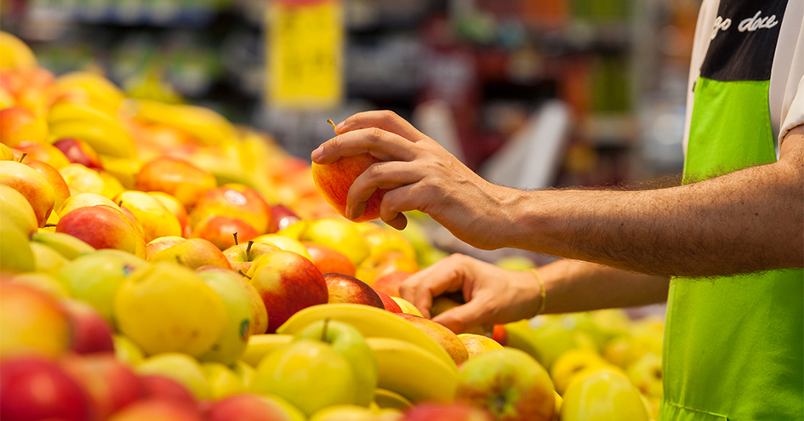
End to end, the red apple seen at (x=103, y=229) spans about 7.8 cm.
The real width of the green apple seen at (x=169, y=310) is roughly 8.4 cm.
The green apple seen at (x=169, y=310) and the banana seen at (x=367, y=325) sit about 18.5 cm from each other.
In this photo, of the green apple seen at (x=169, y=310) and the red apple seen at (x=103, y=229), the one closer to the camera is the green apple.
